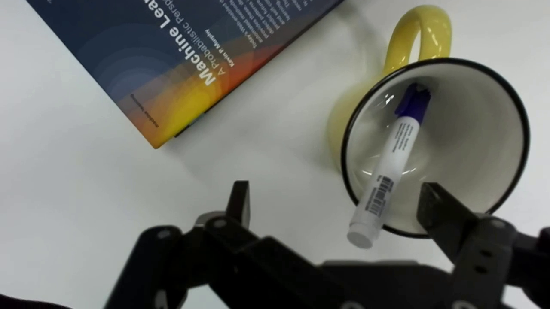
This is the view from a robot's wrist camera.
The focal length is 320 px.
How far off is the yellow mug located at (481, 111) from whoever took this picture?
approx. 17.7 cm
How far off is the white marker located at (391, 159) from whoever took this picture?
approx. 17.5 cm
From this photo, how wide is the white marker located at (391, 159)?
approx. 1.4 cm
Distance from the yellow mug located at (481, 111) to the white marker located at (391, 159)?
approx. 5.7 cm
